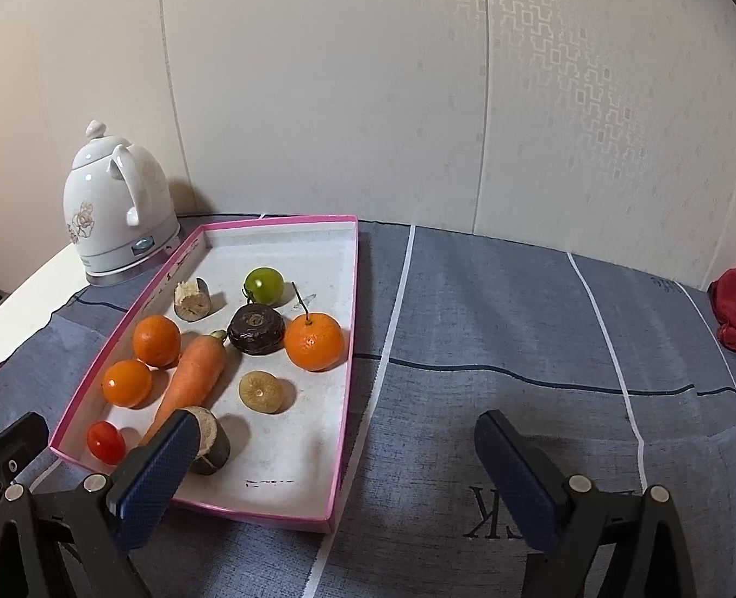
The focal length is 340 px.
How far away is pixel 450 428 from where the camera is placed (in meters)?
0.19

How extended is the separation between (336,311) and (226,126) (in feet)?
0.94

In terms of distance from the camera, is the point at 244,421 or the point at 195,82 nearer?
the point at 244,421

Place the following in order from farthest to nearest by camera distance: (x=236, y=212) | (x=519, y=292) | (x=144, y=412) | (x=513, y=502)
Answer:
(x=236, y=212) > (x=519, y=292) > (x=144, y=412) > (x=513, y=502)

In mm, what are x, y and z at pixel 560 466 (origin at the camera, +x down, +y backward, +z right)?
(98, -159, 119)

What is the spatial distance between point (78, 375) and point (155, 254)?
0.606ft

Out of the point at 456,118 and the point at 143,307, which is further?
the point at 456,118

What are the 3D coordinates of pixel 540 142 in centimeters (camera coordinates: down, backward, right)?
(-16.6, -29.4, 18.6)

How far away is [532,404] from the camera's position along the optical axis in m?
0.20

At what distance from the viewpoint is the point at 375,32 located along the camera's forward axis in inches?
10.29

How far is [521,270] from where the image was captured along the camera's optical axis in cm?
32.3

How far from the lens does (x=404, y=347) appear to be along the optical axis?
23.9 centimetres

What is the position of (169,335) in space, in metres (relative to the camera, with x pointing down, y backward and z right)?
(0.026, -0.209, -0.142)

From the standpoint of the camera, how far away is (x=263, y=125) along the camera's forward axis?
0.35 metres

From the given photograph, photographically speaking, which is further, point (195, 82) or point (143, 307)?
point (195, 82)

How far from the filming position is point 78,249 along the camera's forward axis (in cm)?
28.9

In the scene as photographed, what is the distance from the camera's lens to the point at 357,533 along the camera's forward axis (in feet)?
0.45

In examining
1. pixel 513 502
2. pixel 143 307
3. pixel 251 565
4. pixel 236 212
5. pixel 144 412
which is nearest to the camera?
pixel 513 502

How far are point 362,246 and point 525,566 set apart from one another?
0.32m

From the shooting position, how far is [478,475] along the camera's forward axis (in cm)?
16.1

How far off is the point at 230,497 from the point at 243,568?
42 mm

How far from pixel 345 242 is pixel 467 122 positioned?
0.19 metres

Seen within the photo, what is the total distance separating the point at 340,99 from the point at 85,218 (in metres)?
0.31
